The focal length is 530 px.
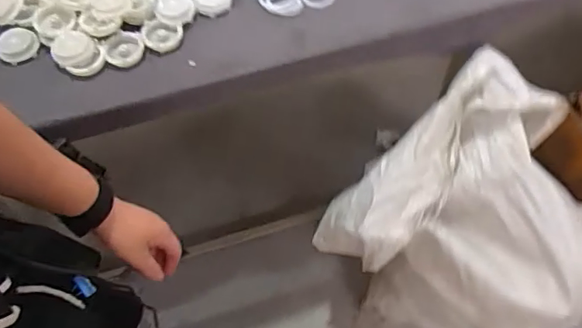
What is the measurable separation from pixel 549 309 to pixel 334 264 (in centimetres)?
56.1

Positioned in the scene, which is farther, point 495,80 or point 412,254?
point 412,254

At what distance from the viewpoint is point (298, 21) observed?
80.6 cm

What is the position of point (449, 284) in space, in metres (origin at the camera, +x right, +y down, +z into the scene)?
(0.290, 0.219, 0.956)

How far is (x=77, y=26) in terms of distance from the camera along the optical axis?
774 millimetres

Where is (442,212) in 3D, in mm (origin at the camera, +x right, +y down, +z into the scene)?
(261, 83, 900)

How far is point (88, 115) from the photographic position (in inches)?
28.98

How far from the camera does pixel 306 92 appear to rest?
5.083 feet

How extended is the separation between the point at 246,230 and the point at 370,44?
73.2 centimetres

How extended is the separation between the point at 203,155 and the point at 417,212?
2.666 feet

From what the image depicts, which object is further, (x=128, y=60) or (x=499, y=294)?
(x=499, y=294)

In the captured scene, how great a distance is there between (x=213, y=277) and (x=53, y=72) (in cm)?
71.0

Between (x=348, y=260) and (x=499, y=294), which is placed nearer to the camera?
(x=499, y=294)

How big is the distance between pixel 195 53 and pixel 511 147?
51.0 cm

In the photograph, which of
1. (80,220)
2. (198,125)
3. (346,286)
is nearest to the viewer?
(80,220)

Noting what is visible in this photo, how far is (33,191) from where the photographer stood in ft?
1.592

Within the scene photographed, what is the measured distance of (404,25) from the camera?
2.603ft

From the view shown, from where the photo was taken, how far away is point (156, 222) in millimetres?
603

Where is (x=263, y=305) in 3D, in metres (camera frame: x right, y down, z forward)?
(-0.068, 0.353, 1.325)

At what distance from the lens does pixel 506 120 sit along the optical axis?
0.817 metres

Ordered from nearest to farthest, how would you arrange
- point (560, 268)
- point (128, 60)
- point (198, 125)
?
point (128, 60) < point (560, 268) < point (198, 125)

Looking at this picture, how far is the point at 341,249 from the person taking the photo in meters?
1.011

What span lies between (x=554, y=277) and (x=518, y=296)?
0.065m
